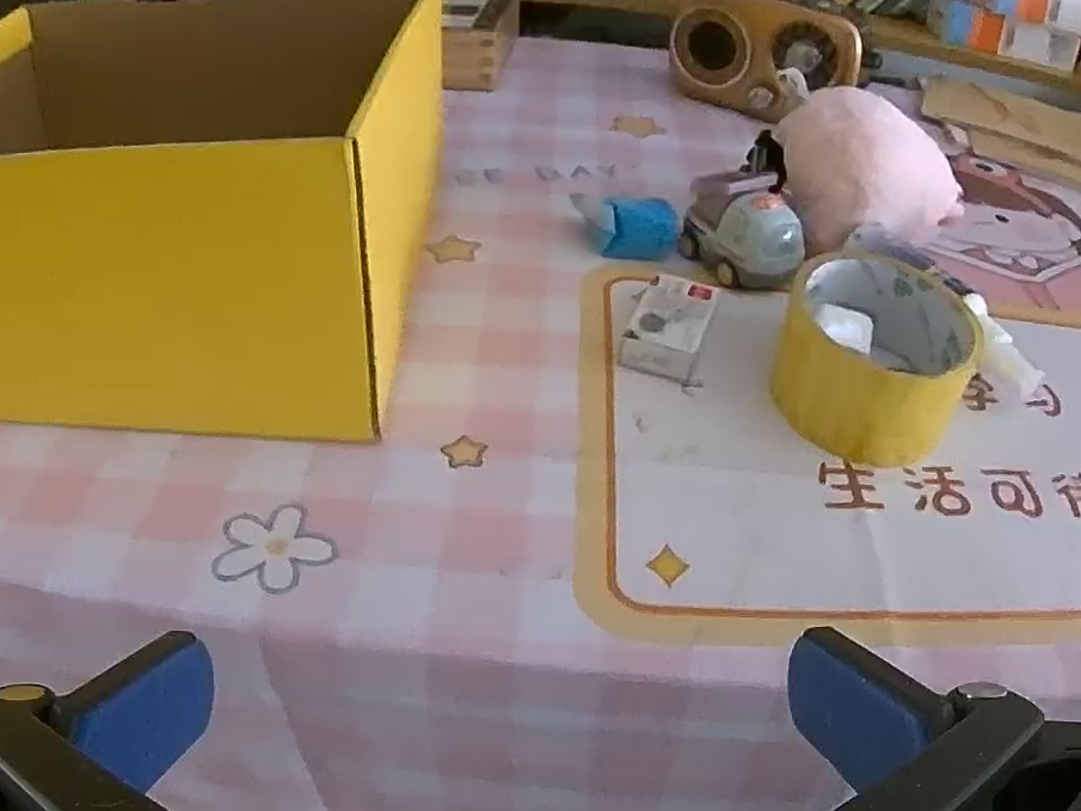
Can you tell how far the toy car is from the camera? Roughly 394 mm from the viewpoint.
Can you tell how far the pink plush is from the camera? Roughly 386 mm from the viewpoint.
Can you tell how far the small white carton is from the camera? Roughly 357 mm from the viewpoint.
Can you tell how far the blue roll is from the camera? Roughly 415 mm from the viewpoint.
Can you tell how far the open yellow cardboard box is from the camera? Roughly 273 mm from the viewpoint.
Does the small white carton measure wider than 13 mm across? Yep
